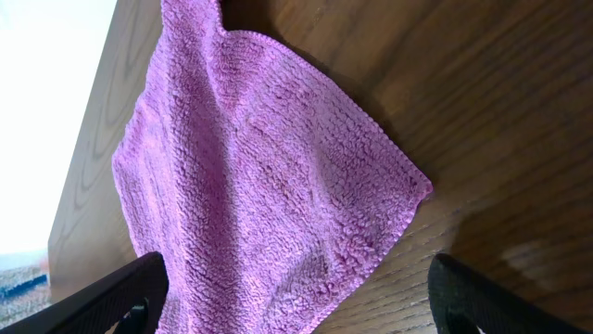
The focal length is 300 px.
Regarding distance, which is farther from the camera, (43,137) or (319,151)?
(43,137)

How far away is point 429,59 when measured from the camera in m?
0.104

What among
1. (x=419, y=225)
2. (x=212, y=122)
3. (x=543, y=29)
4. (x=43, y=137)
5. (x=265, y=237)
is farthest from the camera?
(x=43, y=137)

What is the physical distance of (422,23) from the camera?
0.345ft

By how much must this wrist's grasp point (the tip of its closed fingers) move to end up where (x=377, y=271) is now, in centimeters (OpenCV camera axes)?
(3.3, 0.7, 2.4)

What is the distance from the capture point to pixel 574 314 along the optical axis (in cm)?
7.8

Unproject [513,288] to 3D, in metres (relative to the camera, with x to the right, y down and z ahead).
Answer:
(0.064, 0.036, 0.087)

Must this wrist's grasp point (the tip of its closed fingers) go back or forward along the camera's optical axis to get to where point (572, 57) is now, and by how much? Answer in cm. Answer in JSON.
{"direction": "back", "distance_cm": 1.7}

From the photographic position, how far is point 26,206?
0.766m

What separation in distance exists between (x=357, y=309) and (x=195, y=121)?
0.134 metres

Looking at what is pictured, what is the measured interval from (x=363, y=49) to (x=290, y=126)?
49 mm

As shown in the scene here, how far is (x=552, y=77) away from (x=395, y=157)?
49 millimetres

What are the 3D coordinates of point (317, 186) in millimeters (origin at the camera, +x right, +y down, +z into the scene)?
(10, 9, 134)

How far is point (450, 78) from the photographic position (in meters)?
0.099

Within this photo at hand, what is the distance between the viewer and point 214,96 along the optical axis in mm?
181

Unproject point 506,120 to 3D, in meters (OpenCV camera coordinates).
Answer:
(0.063, -0.013, 0.088)

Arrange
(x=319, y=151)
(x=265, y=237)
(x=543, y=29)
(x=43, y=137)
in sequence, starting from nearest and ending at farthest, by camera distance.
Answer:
(x=543, y=29) < (x=319, y=151) < (x=265, y=237) < (x=43, y=137)

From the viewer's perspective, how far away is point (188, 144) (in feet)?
0.590

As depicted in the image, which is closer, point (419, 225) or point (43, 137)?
point (419, 225)

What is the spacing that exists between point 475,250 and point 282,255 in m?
0.089

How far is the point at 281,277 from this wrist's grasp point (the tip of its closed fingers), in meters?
0.062

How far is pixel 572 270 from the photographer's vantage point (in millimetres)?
78

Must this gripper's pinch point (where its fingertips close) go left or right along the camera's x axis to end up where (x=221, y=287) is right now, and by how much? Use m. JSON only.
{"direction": "left", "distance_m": 0.042}

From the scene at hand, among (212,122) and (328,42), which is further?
(212,122)

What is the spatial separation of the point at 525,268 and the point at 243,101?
0.145 m

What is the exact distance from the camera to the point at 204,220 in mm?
178

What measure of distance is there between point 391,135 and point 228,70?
0.102 m
